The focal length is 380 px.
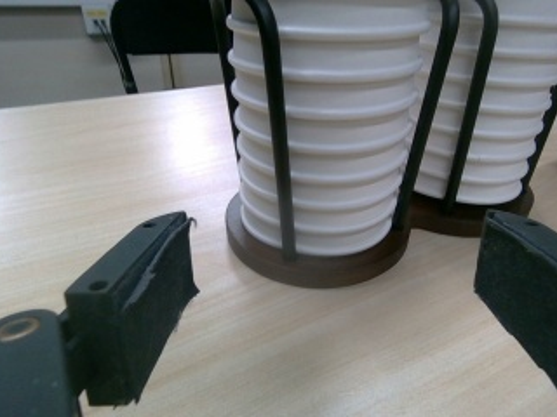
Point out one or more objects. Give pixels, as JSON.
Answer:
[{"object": "dark twin wire holder", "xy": [317, 261]}]

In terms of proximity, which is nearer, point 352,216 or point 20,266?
point 352,216

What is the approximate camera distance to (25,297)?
0.598ft

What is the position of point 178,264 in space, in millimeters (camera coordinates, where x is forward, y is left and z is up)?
(92, 24, -14)

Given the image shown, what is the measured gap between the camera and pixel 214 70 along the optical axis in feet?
4.965

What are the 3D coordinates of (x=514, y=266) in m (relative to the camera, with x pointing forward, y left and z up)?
(0.081, -0.053, -0.013)

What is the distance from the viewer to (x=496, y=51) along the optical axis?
17.5cm

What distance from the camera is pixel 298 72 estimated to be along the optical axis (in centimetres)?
14.0

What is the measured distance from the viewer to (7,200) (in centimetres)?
25.6

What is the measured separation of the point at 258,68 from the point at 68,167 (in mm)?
214

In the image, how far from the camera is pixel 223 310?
0.174m

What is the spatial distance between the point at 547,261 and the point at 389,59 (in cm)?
9.8

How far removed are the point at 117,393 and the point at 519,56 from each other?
0.209 m

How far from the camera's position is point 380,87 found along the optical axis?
0.482 feet

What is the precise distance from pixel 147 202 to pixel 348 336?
0.160m

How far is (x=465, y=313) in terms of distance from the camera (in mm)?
170

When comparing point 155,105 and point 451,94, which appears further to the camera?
point 155,105
